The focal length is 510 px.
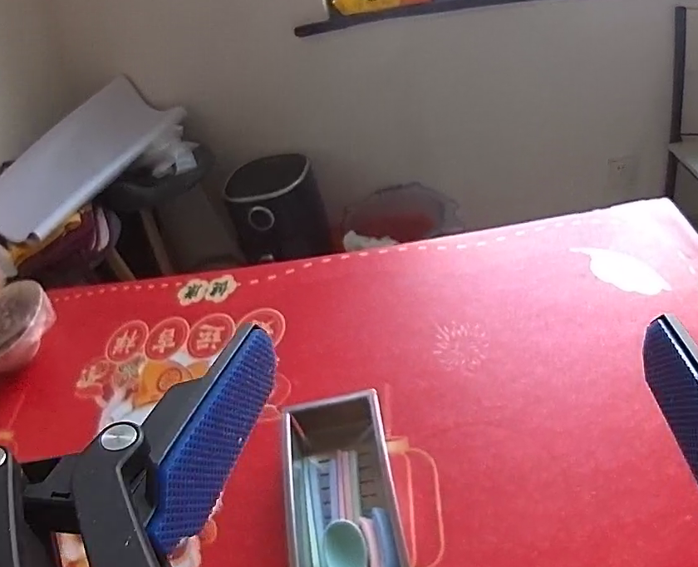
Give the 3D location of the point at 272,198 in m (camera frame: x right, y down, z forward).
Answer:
(-0.191, -0.203, 1.242)

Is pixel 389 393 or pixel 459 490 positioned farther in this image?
pixel 389 393

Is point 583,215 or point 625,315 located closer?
point 625,315

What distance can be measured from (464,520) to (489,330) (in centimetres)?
23.3

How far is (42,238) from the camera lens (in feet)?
3.038

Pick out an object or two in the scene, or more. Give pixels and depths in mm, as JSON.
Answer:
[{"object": "mint green spoon", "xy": [349, 563], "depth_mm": 385}]

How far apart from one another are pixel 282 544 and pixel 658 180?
151.2cm

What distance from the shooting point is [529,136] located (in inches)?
52.13

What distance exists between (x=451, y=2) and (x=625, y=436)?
3.542 feet

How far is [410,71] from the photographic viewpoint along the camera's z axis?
1235 mm

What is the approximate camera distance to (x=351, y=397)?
497mm

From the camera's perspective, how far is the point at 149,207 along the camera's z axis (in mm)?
1207

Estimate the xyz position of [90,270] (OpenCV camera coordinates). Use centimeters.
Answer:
(-58.3, -0.6, 104.9)

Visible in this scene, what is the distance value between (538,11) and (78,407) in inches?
50.81

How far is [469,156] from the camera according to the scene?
1.381 m

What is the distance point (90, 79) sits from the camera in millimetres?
1327

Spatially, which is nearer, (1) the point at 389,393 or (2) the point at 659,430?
(2) the point at 659,430

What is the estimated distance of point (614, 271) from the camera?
57.5 centimetres
